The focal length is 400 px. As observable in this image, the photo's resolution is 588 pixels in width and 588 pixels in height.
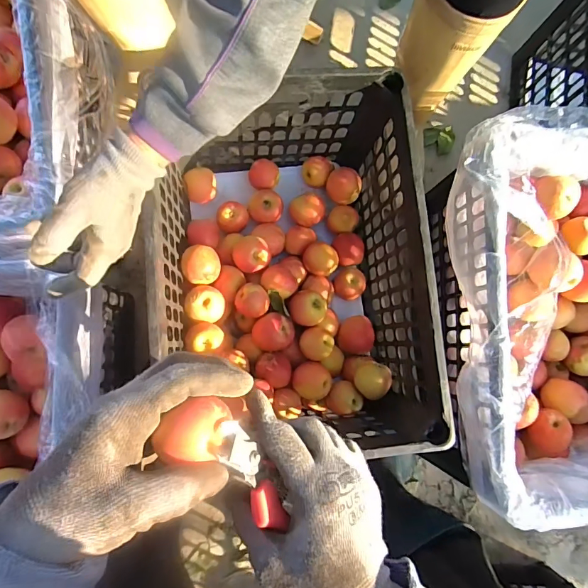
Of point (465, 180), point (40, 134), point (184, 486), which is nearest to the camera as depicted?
point (184, 486)

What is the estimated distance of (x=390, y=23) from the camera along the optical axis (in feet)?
2.623

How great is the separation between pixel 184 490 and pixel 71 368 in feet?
0.932

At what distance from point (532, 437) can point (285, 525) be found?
0.484 m

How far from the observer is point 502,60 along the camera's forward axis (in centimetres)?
83.5

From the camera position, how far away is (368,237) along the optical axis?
68.3 centimetres

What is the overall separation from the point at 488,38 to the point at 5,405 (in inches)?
30.30

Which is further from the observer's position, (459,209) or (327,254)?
(327,254)

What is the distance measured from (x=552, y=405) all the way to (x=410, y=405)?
25.0 centimetres

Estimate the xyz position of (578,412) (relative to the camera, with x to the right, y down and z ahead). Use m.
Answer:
(0.424, 0.176, 0.597)

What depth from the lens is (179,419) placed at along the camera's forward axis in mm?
245

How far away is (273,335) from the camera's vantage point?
0.613 meters

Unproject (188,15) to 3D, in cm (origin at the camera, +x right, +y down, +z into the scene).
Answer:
(-8.1, -21.4, 30.8)

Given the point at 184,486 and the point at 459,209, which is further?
the point at 459,209

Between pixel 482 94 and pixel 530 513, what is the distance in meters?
0.755

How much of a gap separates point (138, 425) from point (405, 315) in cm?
40.4

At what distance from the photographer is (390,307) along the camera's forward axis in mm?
601

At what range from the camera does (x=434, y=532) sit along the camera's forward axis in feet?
1.480

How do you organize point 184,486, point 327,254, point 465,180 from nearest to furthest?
point 184,486 → point 465,180 → point 327,254

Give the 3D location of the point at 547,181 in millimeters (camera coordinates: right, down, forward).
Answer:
(349, -155, 552)

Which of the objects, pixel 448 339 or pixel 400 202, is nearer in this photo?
pixel 400 202

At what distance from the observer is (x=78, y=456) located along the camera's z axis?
0.218 metres

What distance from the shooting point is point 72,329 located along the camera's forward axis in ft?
1.490
